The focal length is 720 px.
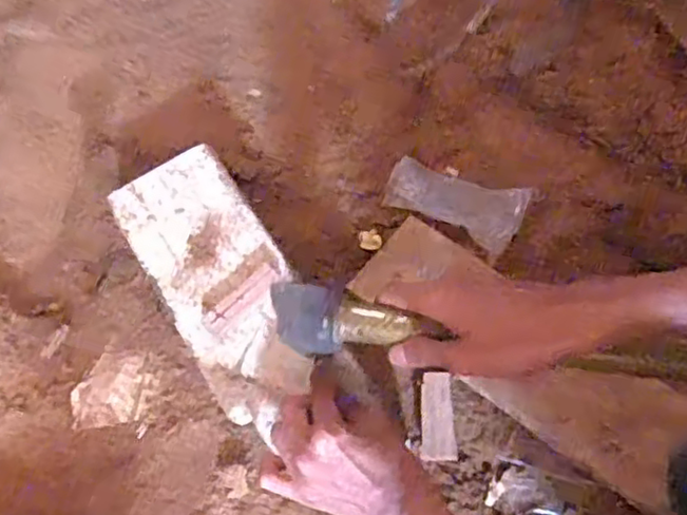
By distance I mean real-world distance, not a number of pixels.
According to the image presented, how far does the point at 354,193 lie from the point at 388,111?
110 mm

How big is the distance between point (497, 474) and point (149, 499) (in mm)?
300

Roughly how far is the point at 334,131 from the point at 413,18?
17.1 centimetres

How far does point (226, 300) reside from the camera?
62.3 centimetres

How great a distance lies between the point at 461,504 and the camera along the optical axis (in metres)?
0.603

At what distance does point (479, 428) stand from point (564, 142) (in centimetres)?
31.4

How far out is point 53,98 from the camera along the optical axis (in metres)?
0.788

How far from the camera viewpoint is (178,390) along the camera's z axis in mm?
660

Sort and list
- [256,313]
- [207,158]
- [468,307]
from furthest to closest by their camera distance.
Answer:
[207,158] > [256,313] > [468,307]

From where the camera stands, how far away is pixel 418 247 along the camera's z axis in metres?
0.688

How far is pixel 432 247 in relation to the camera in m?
0.686

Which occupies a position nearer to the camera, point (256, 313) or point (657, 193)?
point (256, 313)

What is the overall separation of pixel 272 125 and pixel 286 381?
1.025 feet

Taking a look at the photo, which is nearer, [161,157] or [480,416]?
[480,416]

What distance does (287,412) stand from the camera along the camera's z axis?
538 mm

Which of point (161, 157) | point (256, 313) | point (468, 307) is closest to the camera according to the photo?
point (468, 307)

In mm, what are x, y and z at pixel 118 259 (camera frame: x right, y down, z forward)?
(-228, 2, 716)

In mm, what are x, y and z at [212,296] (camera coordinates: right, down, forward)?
(-116, 34, 631)

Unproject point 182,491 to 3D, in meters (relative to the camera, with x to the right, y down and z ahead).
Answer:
(-0.141, 0.205, 0.623)

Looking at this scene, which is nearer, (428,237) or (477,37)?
(428,237)

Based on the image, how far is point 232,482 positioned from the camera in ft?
2.045

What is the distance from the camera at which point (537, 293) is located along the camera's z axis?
45.9 centimetres

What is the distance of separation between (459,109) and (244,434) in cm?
40.4
